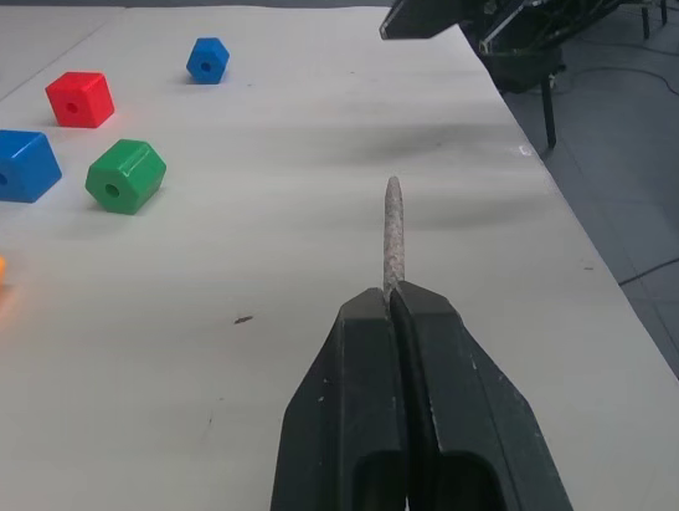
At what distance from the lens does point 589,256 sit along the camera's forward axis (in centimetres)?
23.2

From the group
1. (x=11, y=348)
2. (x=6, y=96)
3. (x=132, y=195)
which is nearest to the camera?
(x=11, y=348)

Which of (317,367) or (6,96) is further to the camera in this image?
(6,96)

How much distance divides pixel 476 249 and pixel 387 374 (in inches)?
7.15

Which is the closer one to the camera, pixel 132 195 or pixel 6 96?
pixel 132 195

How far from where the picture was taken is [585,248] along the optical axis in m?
0.237

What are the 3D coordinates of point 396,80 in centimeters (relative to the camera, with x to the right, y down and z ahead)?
(4.7, -14.6, 40.7)

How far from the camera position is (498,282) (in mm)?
220

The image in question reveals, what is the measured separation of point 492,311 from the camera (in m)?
0.206

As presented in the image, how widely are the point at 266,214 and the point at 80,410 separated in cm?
12.9

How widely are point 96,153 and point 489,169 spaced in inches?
9.78

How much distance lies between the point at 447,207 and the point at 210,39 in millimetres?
264

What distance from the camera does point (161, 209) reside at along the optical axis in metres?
0.266

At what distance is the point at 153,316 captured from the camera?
0.676 feet

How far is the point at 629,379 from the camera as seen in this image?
0.586 feet

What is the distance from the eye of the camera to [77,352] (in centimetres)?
19.1

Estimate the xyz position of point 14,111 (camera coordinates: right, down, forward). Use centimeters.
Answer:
(-24.2, -10.7, 36.3)

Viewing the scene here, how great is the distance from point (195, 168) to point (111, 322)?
0.411 ft

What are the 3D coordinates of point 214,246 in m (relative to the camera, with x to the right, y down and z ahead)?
(-0.062, -0.004, 0.241)

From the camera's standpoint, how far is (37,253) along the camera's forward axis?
0.239 meters

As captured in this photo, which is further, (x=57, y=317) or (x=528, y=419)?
(x=57, y=317)

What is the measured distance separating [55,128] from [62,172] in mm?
66

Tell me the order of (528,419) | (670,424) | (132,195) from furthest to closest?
(132,195)
(670,424)
(528,419)
